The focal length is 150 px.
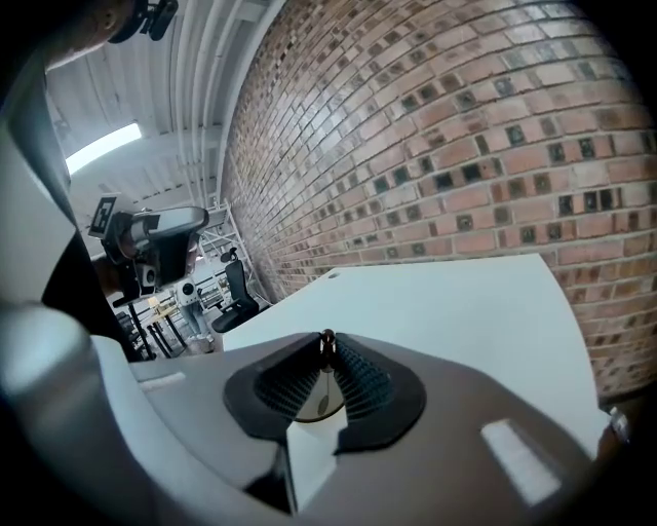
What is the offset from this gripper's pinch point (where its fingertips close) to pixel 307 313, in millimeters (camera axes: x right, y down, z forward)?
(-62, 119, 360)

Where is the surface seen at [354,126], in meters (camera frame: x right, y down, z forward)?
(0.087, -0.456, 0.437)

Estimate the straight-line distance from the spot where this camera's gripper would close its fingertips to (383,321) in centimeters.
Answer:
25.5

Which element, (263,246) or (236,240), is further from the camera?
(236,240)

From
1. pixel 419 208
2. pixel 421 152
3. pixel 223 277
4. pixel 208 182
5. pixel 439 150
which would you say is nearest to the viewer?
pixel 439 150

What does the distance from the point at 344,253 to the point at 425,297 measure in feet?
1.501

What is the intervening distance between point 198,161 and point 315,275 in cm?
237.0

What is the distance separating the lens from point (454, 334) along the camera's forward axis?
200mm

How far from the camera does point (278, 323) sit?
467mm

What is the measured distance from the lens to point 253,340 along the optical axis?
1.337 feet

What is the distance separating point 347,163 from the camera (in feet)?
1.721

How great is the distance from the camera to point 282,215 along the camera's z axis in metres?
1.016

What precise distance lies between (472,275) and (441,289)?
0.304 feet

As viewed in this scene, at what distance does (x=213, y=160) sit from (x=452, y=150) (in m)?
3.165

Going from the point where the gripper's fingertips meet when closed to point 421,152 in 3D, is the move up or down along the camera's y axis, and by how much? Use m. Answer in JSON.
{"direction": "up", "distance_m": 0.348}

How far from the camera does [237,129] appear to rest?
105.1 centimetres

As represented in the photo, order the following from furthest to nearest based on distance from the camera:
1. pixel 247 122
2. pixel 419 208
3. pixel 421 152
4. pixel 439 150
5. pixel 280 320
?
1. pixel 247 122
2. pixel 280 320
3. pixel 419 208
4. pixel 421 152
5. pixel 439 150

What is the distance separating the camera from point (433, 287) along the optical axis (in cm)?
34.1

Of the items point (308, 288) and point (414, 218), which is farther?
point (308, 288)

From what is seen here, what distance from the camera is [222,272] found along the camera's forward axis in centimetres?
208.8

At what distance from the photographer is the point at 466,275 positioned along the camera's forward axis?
315 mm

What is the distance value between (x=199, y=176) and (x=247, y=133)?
175.5 centimetres

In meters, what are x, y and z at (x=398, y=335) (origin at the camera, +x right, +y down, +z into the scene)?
(0.130, 0.143, 0.259)

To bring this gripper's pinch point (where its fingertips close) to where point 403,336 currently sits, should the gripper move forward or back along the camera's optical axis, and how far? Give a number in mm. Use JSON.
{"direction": "forward", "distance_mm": 145}

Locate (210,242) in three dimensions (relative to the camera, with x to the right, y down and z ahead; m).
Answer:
(-1.735, -0.234, 1.946)

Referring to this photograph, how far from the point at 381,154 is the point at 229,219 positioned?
284.3 cm

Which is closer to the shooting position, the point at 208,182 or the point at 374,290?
the point at 374,290
